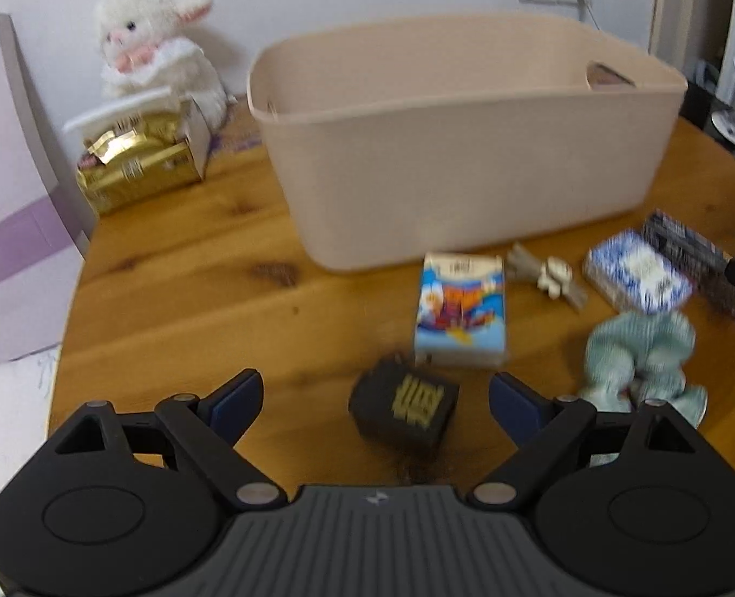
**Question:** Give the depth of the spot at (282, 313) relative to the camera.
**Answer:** Its depth is about 25.2 cm.

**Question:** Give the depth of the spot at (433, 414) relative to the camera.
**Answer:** Its depth is about 16.6 cm.

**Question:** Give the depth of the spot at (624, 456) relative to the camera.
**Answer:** Its depth is about 6.6 cm.

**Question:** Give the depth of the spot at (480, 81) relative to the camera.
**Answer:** Its depth is about 34.7 cm.

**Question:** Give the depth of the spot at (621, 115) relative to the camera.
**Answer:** Its depth is about 18.0 cm.

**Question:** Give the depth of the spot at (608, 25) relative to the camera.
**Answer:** Its depth is about 56.8 cm.

